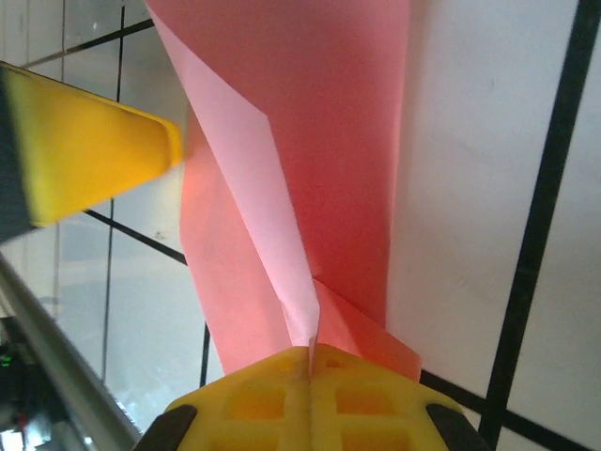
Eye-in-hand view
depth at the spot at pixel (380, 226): 9.2 centimetres.
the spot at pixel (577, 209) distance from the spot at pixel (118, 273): 20.4 centimetres.
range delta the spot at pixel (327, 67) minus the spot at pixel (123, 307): -10.2 centimetres.
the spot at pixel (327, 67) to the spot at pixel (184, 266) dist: 9.9 centimetres.
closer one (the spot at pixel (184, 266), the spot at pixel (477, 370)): The spot at pixel (477, 370).
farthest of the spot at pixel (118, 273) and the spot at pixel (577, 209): The spot at pixel (118, 273).
